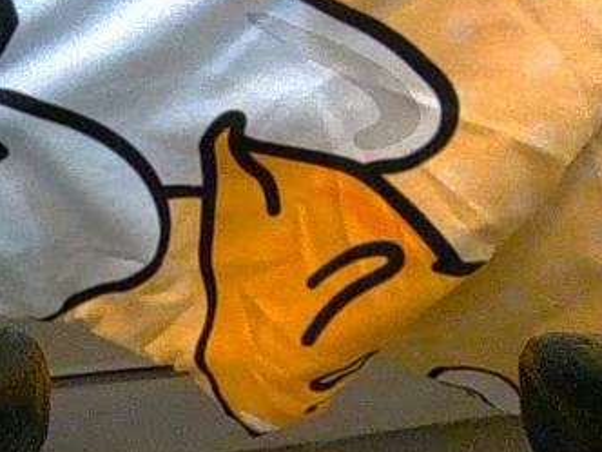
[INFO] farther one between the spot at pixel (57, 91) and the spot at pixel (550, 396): The spot at pixel (57, 91).
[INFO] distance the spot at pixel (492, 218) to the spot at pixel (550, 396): 0.170 metres.
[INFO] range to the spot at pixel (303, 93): 0.275 metres.
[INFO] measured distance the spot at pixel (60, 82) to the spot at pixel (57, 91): 0.003 metres.
